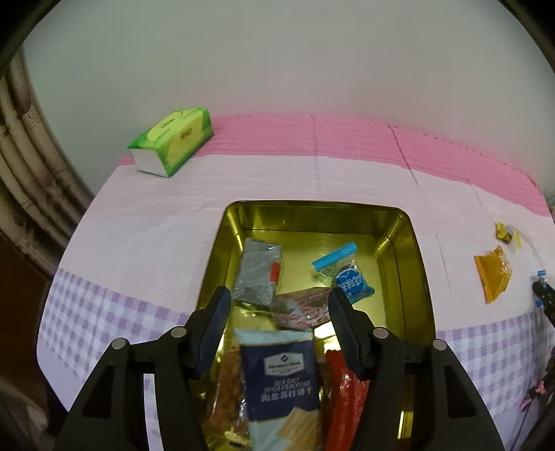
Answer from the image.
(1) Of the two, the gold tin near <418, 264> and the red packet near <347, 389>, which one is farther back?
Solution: gold tin
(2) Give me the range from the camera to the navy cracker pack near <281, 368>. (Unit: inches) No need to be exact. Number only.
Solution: 5
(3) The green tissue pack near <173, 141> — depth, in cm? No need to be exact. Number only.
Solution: 28
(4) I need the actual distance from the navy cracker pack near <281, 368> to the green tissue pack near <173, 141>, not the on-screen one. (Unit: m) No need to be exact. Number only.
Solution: 0.33
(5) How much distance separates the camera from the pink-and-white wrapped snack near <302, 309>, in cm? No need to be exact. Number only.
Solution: 14
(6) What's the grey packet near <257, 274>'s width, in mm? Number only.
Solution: 35
